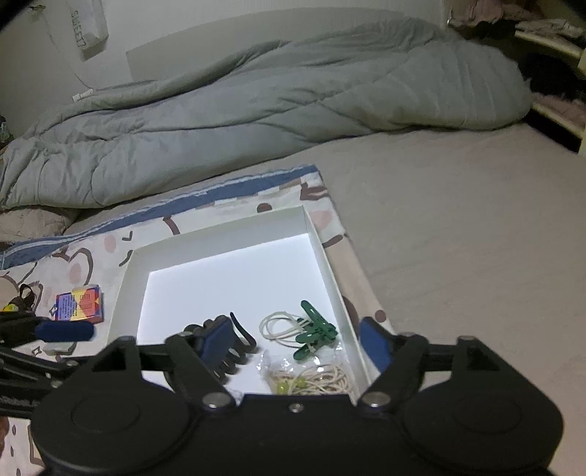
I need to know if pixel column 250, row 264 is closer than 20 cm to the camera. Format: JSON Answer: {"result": false}
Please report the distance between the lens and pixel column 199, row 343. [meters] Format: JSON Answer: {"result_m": 0.102}
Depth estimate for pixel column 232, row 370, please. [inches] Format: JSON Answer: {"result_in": 10.4}
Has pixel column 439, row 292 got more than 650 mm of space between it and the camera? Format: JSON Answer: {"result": false}
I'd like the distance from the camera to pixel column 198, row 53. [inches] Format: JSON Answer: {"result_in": 31.3}
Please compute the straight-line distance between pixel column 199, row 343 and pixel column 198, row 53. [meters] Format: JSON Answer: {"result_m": 1.125}
